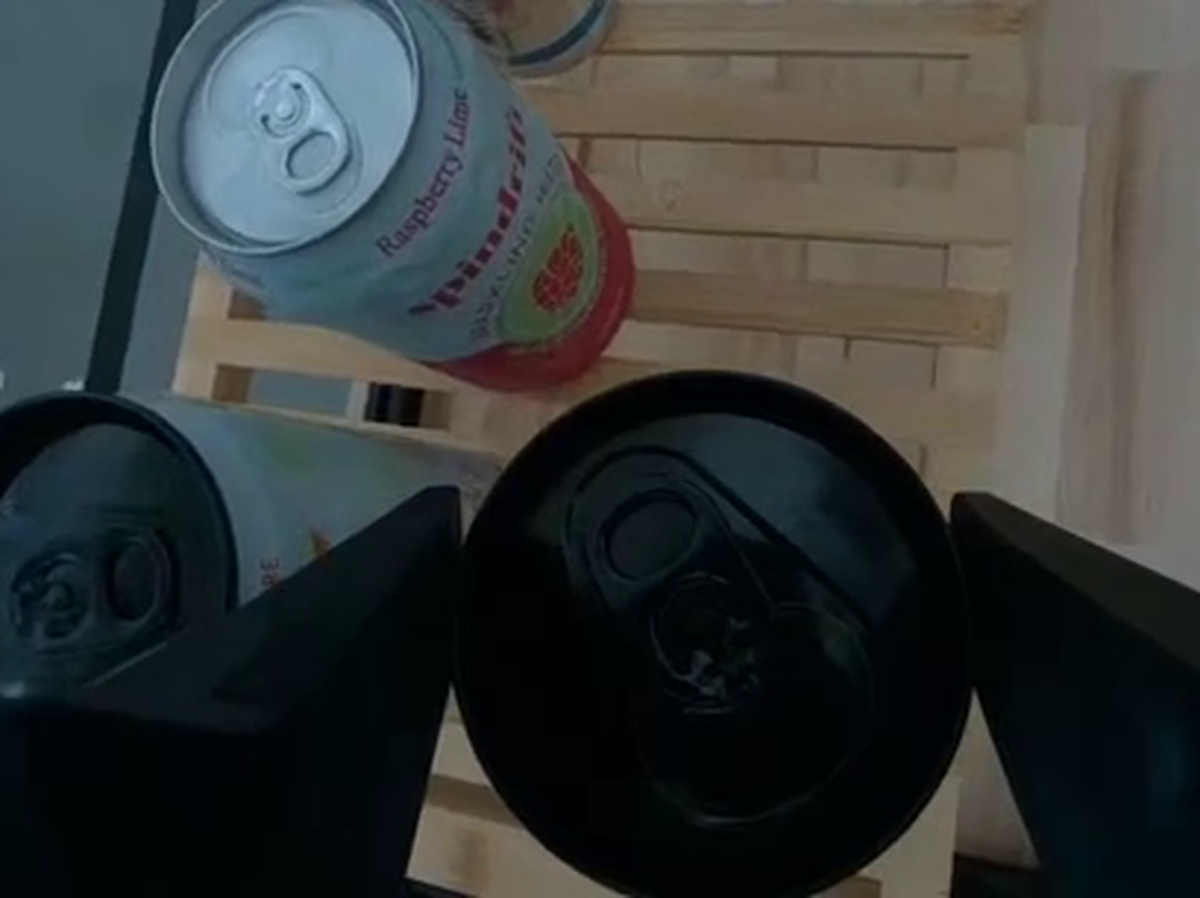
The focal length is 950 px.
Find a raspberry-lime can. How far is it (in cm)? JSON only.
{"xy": [379, 192], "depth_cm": 15.6}
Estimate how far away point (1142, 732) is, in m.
0.072
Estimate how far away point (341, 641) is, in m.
0.068
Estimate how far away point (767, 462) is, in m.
0.100
